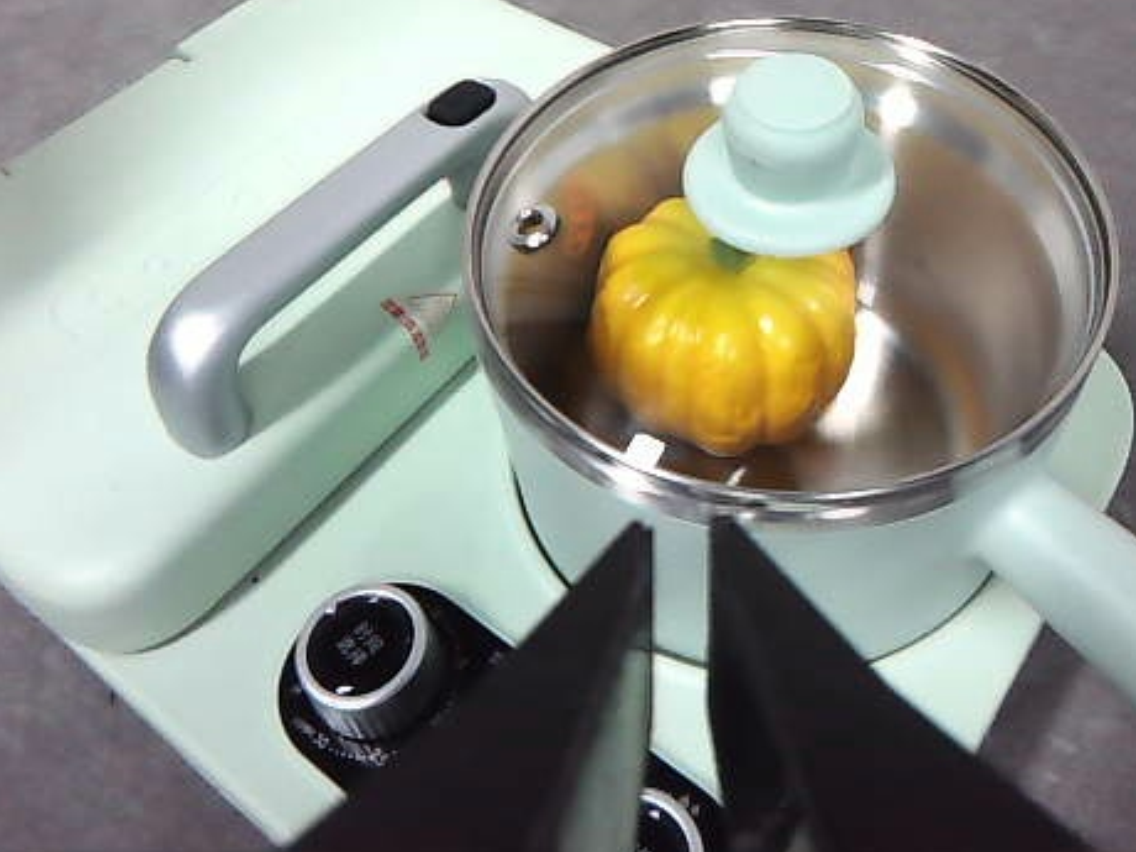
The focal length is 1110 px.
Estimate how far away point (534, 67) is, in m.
0.41
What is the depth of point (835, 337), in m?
0.31
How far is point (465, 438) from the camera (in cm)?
34.0
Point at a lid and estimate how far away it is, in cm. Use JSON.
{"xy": [989, 267], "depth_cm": 30.6}
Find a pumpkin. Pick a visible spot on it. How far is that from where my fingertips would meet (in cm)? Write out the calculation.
Where the fingertips would meet: at (685, 558), depth ≈ 12.3 cm
Pumpkin: at (724, 344), depth ≈ 30.4 cm
Forward = object depth − fingertip depth = 30.4 − 12.3 = 18.1 cm
Right of the fingertips ≈ 1.2 cm
Down from the fingertips ≈ -1.5 cm
Distance = √(forward² + right² + down²) = √(18.1² + 1.2² + (-1.5)²) = 18.2 cm
